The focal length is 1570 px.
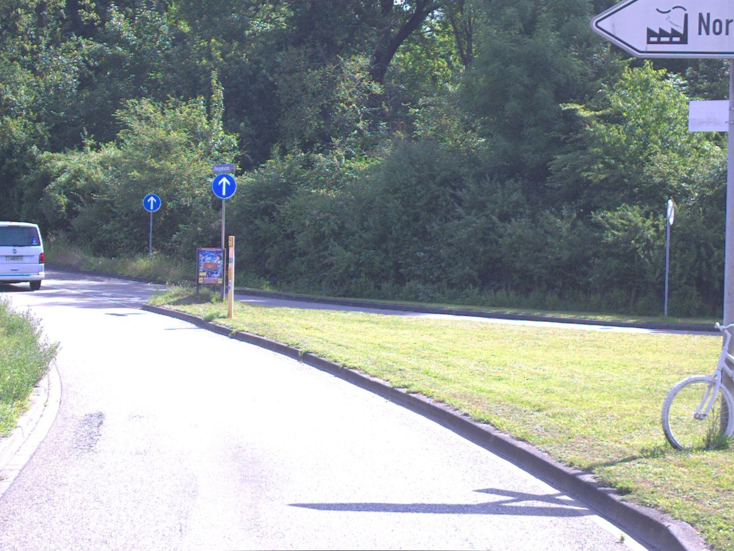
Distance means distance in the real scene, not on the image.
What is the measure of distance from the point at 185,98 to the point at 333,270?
20.2 m

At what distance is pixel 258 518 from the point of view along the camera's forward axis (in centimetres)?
1004

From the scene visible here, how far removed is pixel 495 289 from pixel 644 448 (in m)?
30.4

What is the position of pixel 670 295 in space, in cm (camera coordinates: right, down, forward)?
(799, 52, 4148)

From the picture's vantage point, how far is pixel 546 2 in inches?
1884

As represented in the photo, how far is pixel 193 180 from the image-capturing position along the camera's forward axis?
2154 inches

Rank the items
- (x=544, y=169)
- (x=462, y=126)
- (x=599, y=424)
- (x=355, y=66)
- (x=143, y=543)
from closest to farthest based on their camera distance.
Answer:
1. (x=143, y=543)
2. (x=599, y=424)
3. (x=544, y=169)
4. (x=462, y=126)
5. (x=355, y=66)

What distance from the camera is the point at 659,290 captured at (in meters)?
41.4

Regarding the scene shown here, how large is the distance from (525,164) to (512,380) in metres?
26.1

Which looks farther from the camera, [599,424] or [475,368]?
[475,368]

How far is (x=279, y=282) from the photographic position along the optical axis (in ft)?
162

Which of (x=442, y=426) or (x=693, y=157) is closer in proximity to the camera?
(x=442, y=426)

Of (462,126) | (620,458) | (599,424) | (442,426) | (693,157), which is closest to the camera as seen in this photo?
(620,458)

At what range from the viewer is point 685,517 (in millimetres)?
9440

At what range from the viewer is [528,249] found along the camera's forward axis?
43345mm

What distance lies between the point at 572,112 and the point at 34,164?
86.3 ft

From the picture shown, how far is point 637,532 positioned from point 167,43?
2399 inches

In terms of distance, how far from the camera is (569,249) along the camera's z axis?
44032 millimetres

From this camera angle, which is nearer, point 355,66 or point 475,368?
point 475,368

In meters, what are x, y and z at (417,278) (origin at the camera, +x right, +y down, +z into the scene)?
(1.48, 0.08, 46.11)

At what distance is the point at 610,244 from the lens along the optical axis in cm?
4250

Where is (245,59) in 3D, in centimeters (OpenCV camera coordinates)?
(-514, -905, 6623)

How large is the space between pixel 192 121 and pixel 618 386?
36966mm
